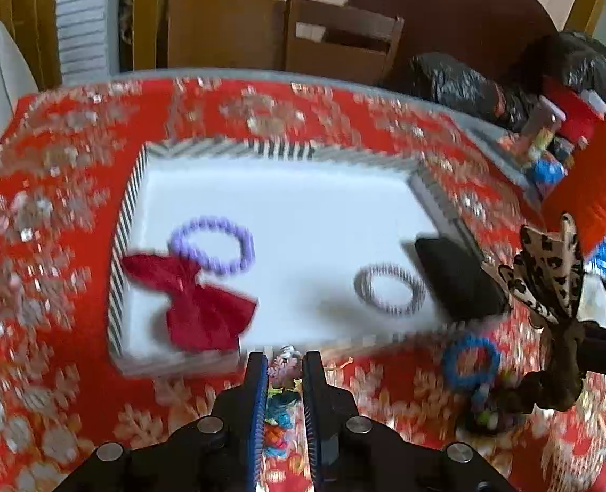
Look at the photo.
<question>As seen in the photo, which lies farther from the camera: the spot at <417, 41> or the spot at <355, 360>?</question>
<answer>The spot at <417, 41></answer>
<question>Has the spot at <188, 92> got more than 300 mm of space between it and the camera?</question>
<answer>Yes</answer>
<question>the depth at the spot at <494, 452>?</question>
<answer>197 mm</answer>
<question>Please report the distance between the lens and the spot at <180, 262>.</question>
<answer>231 mm</answer>
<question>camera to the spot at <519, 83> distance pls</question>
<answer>1118 mm</answer>
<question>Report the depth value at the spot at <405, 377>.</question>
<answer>230 mm</answer>
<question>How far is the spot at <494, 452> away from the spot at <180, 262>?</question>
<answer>299 mm</answer>
